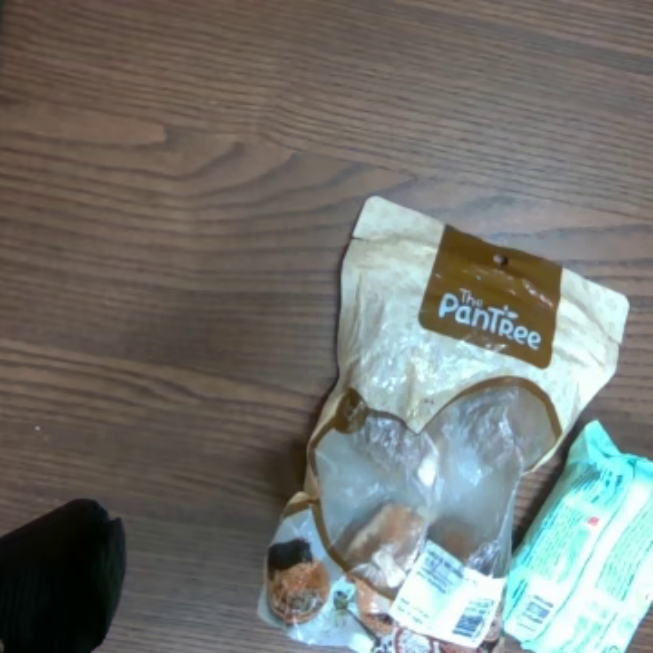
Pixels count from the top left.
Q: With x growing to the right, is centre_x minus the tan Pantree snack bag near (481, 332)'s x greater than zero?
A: No
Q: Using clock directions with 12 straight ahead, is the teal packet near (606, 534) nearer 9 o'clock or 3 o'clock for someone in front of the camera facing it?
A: 9 o'clock
